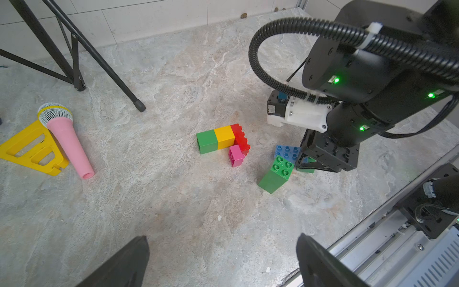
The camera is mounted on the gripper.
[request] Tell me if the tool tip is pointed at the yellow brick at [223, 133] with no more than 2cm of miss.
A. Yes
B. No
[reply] B.
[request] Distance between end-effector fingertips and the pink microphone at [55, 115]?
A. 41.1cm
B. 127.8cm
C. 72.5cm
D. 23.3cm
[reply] A.
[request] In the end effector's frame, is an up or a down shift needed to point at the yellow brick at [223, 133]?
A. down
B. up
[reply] A.
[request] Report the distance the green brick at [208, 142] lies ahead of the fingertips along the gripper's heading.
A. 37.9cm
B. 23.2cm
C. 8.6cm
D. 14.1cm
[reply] B.
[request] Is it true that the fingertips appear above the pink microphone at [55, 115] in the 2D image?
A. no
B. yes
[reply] A.
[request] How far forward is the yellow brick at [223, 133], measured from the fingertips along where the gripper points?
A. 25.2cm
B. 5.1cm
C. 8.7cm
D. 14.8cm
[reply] A.
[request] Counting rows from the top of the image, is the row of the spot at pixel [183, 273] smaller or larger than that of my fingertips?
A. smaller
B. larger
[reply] B.
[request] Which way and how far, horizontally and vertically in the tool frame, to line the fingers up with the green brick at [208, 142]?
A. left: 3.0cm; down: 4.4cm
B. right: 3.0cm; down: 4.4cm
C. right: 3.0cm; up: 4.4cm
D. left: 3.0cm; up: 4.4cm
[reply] A.
